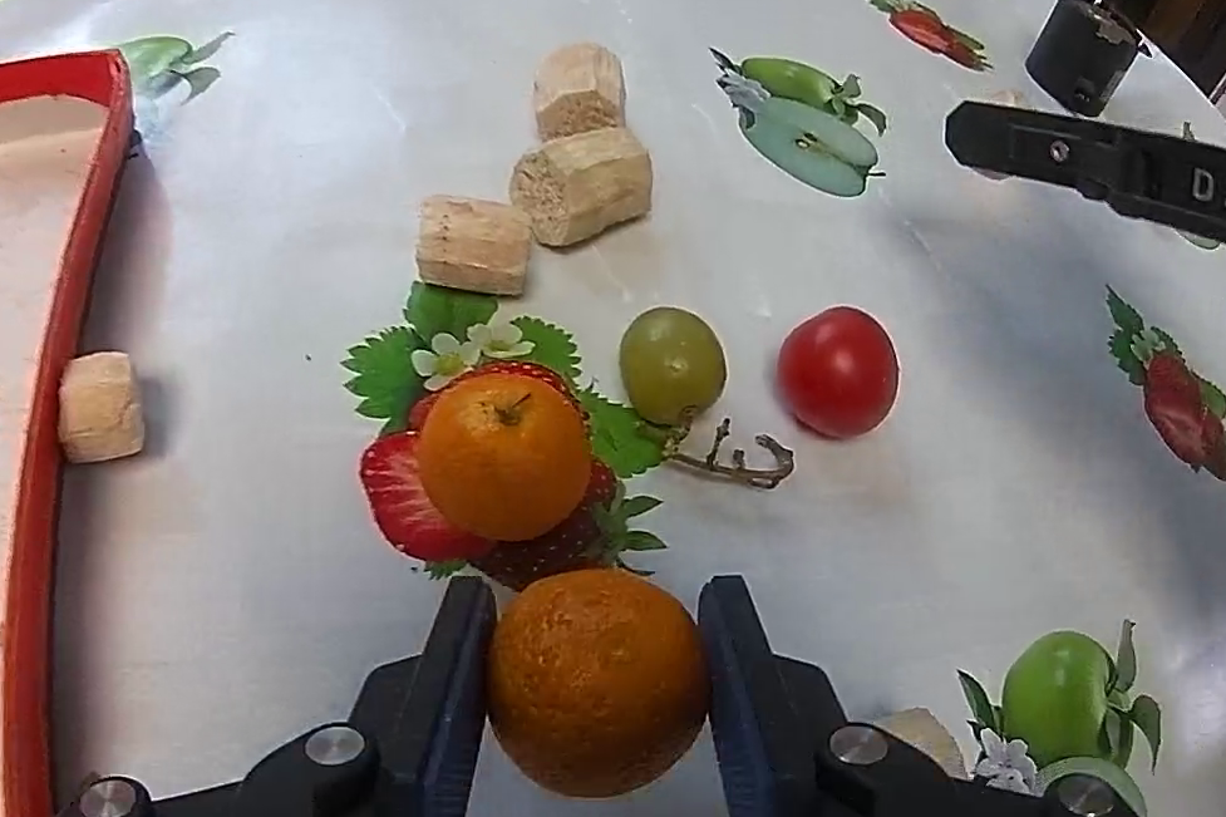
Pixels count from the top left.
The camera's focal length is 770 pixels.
Which direction, right or left, would a robot push the orange at pixel (x=594, y=673) to get it to the red tomato at pixel (x=837, y=362)? Answer: Right
To reach the orange at pixel (x=594, y=673), which is stationary, would the red tomato at pixel (x=837, y=362) move closer to the camera or farther from the camera? Answer: Closer
How must the green grape at pixel (x=670, y=355) translate in the camera frame (left/right, up/down, forward/back) to arrive where the red tomato at pixel (x=837, y=362) is? Answer: 4.2 centimetres to the right, then 0.1 centimetres down, then 0.5 centimetres forward
For the orange at pixel (x=594, y=673) to reach the green grape, which vertical direction in the image does it need to move? Answer: Up
Fingers open to 1 centimetre. Is the green grape narrow enough for them? Answer: No
